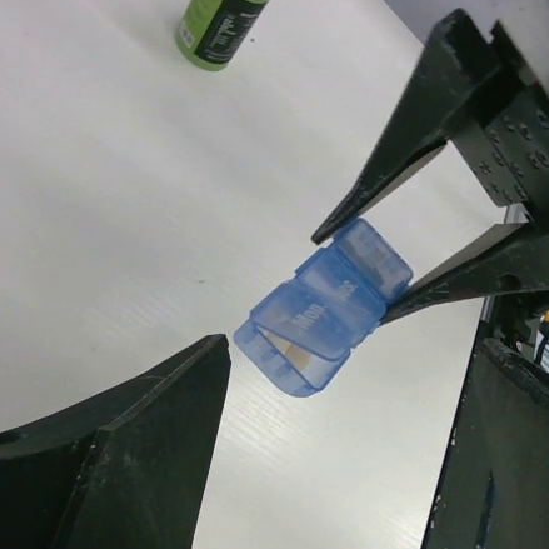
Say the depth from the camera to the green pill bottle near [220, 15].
0.379m
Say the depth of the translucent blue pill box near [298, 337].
0.181m
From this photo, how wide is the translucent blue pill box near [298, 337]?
0.036m
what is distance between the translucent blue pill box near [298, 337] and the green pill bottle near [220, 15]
0.315m
